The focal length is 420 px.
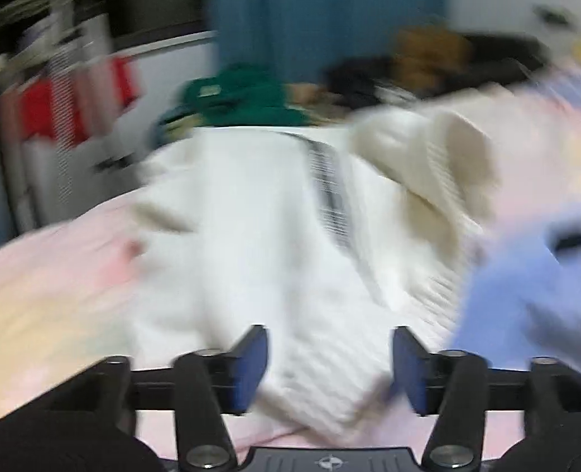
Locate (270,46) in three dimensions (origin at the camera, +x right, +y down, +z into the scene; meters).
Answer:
(-0.096, -0.788, 1.598)

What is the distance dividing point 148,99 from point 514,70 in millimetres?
1390

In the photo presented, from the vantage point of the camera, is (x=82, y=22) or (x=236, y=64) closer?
(x=82, y=22)

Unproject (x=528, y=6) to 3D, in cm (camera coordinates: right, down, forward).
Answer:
(108.1, -108.0, 147.4)

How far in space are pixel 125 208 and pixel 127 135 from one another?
3.799 feet

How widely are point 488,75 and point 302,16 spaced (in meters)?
0.83

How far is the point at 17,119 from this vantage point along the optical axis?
2.995ft

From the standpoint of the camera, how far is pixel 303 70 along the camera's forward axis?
5.576 feet

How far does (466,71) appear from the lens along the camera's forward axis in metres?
1.22

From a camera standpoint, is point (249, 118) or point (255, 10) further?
point (255, 10)

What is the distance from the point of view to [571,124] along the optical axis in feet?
2.20

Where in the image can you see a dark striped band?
(330, 193)

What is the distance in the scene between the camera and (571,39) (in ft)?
4.41

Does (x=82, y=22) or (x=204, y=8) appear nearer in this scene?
(x=82, y=22)

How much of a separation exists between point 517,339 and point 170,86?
1573mm

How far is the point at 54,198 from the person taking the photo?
142.1 cm

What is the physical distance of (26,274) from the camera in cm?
37.8

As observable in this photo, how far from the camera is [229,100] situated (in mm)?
1275
